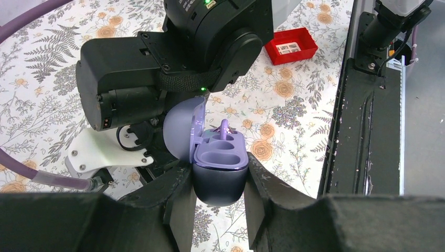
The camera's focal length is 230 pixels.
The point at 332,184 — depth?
15.5in
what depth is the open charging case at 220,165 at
4.1in
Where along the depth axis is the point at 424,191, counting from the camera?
15.7in
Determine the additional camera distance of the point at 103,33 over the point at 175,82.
12.6in
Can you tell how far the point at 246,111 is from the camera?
17.4in
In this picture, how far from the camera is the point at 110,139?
9.3in
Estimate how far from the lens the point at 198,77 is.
7.2in
